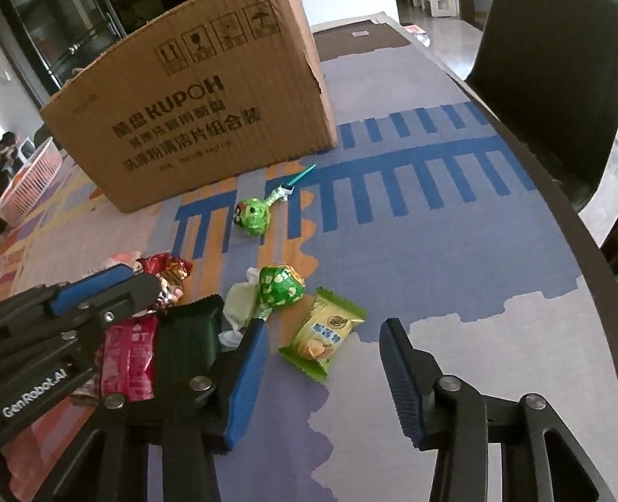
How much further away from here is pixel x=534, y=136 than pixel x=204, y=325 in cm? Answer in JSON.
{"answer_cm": 30.2}
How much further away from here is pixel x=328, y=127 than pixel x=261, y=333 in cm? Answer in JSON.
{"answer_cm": 10.7}
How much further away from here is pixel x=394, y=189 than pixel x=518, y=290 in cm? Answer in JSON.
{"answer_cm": 6.2}
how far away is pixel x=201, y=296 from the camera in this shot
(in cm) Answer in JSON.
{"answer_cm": 19.1}
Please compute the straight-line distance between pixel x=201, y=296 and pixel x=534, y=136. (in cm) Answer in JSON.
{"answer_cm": 65.6}
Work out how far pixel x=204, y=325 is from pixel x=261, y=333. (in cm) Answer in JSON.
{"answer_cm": 7.0}
